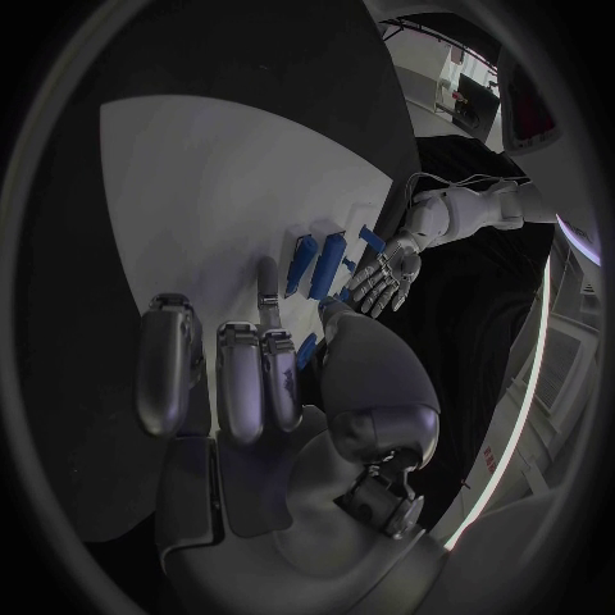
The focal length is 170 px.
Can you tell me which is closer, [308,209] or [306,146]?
[306,146]

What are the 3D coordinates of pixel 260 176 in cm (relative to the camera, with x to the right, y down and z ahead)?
(-2.5, -6.1, 8.8)

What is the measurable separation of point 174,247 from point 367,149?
206 millimetres

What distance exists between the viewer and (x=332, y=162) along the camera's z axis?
127 mm

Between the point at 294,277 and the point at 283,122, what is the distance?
0.10 m

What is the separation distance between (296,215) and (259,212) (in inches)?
1.50

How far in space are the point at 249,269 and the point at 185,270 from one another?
0.05m

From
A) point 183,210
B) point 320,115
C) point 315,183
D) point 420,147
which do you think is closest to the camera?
point 183,210

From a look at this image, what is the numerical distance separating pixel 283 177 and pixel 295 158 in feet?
0.04

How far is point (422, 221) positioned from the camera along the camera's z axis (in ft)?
1.07

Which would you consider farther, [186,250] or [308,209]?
[308,209]

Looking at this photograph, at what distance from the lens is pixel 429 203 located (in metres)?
0.33

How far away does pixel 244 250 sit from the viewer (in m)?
0.11

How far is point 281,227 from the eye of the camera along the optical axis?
12.6 centimetres

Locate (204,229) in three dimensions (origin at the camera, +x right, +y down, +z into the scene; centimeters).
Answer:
(-5.2, -3.3, 7.9)

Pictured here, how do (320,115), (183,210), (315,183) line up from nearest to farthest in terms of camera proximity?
(183,210), (320,115), (315,183)

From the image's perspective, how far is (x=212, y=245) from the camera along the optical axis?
0.288 ft

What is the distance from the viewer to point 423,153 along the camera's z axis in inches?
35.39

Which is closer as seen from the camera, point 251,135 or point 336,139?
point 251,135

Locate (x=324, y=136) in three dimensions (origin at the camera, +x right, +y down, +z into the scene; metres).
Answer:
(0.016, -0.104, 0.105)

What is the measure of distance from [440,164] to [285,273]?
1.44m

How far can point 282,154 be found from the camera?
0.09 m

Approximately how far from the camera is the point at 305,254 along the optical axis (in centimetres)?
13.7
